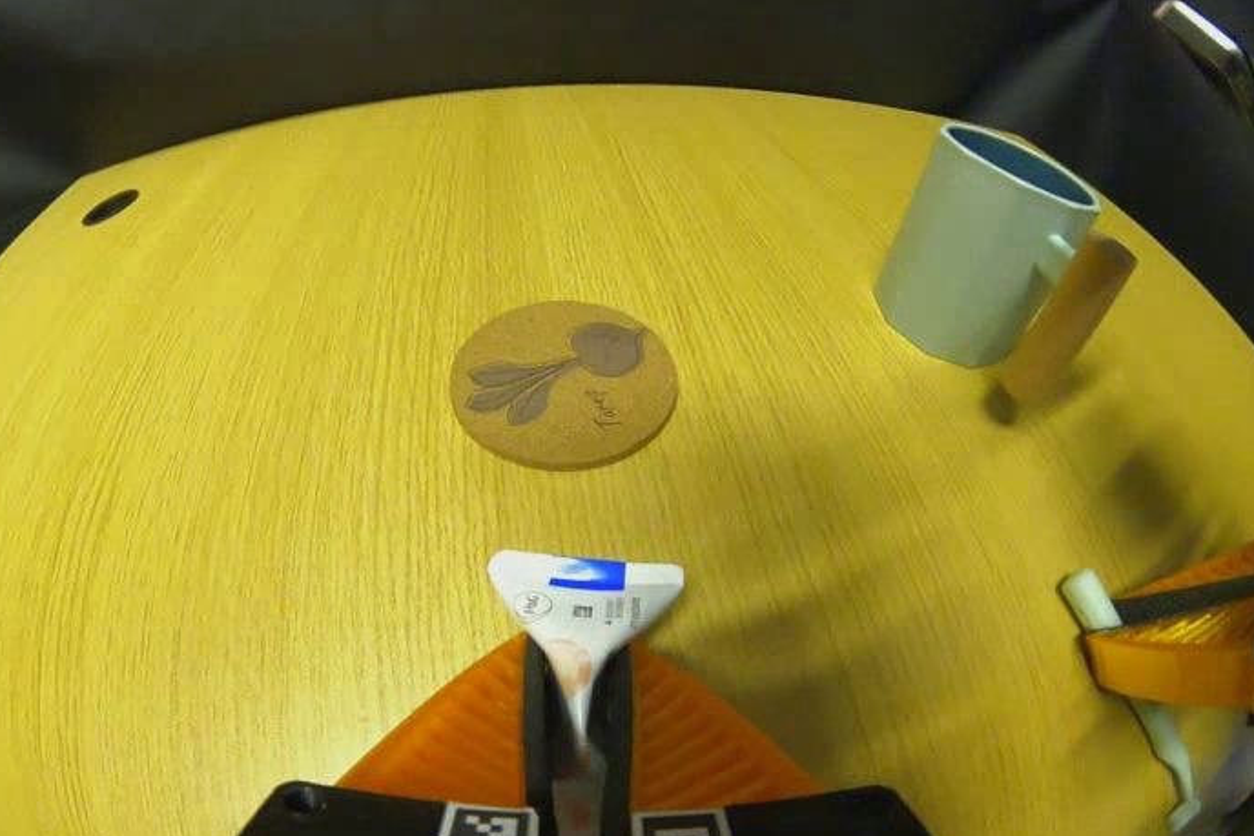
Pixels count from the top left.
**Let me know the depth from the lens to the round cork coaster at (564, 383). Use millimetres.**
Approximately 230 millimetres.

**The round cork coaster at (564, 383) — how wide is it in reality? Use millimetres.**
Approximately 92 millimetres.

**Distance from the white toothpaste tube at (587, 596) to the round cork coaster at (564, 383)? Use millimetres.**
Approximately 109 millimetres.

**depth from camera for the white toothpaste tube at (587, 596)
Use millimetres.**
Approximately 147 millimetres.

